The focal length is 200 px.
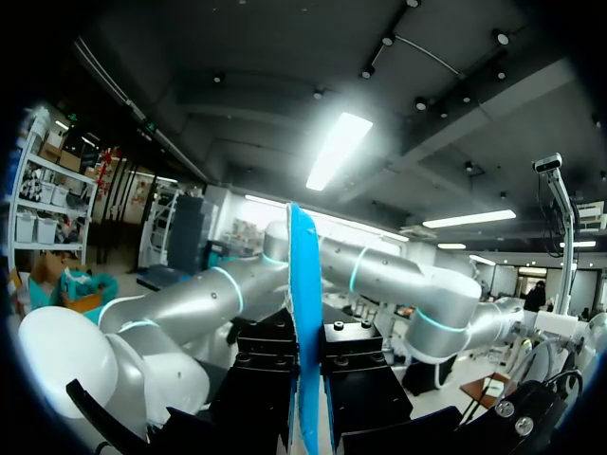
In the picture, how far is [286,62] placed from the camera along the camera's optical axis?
5.046ft

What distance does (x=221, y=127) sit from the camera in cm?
298.4

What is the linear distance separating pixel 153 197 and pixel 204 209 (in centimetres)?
283.0

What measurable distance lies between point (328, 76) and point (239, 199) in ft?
12.955

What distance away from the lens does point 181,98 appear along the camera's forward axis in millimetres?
2128

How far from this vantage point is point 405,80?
1.342 m

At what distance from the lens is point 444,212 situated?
349.0 cm

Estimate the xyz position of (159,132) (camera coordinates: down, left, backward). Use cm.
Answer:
(-174.6, 258.6, -240.7)

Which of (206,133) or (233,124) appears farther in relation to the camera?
(206,133)

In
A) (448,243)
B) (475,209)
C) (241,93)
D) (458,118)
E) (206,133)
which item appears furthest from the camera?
(448,243)

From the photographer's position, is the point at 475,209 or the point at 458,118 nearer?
the point at 458,118

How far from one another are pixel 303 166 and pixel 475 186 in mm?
3181

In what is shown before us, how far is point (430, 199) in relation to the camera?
3.395m

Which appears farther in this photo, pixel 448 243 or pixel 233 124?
pixel 448 243

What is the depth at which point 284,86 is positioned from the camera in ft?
6.375

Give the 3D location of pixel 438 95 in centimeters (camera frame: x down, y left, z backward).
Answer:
(-137.5, -128.5, -132.4)

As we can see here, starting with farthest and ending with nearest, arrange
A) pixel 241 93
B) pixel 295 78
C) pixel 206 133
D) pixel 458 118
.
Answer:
pixel 206 133
pixel 241 93
pixel 295 78
pixel 458 118

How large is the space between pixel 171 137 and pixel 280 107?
7.093ft

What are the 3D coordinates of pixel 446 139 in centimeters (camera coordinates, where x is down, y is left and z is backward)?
(-94.7, -138.5, -152.1)

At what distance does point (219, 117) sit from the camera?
2669mm

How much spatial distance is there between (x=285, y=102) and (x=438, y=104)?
1859mm

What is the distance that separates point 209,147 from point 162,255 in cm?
242.4

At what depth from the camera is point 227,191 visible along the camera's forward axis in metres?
4.751
